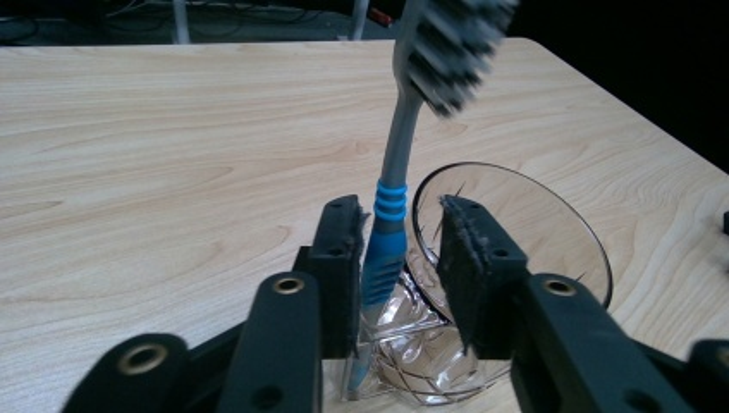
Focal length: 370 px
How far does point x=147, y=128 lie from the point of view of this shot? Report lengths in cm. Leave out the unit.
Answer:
26.8
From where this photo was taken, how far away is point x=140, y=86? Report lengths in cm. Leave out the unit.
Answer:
29.7
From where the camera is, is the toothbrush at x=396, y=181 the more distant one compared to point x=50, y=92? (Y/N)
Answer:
N.
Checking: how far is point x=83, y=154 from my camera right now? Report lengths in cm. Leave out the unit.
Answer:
24.0
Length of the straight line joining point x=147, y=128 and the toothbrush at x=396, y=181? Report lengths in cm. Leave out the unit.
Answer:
25.5
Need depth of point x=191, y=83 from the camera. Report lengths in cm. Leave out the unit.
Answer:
31.5
